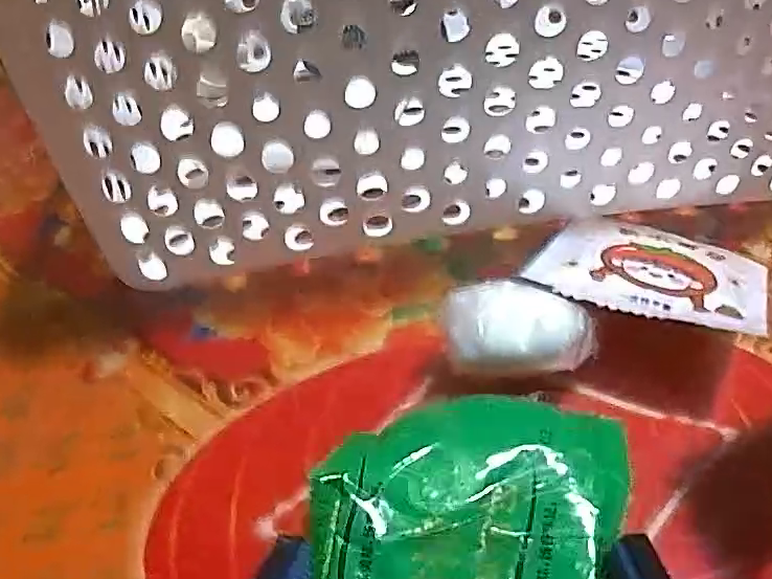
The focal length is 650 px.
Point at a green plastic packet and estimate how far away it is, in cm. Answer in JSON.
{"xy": [466, 550], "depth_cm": 11.3}
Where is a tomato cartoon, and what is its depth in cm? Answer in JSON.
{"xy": [650, 274], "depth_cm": 16.6}
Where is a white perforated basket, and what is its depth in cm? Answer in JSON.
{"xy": [457, 70], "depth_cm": 14.4}
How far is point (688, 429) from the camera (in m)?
0.159
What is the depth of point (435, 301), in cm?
19.3
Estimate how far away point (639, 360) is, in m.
0.174
